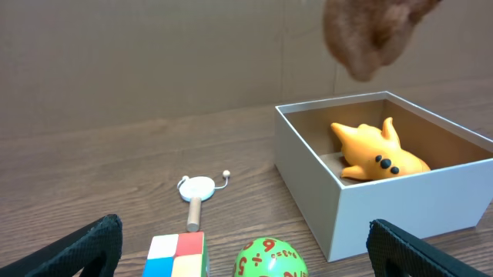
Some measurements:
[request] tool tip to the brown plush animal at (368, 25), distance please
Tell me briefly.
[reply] 7.5 inches away.
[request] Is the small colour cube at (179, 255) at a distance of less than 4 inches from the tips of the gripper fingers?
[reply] nope
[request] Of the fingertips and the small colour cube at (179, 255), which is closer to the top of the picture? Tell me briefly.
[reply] The fingertips are nearer the top of the picture than the small colour cube at (179, 255).
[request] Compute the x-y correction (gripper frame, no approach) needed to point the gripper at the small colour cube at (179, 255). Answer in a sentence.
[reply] The gripper should go 2.4 inches left and 4.7 inches down.
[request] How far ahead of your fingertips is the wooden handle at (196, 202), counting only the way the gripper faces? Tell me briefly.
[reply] 7.4 inches in the pointing direction.
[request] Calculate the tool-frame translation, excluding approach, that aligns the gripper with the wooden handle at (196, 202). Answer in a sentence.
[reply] In the gripper frame, pointing the fingers straight at the wooden handle at (196, 202) calls for a shift of 2.7 inches left and 5.8 inches down.
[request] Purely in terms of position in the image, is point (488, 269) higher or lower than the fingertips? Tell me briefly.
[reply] In the image, point (488, 269) appears lower than the fingertips.
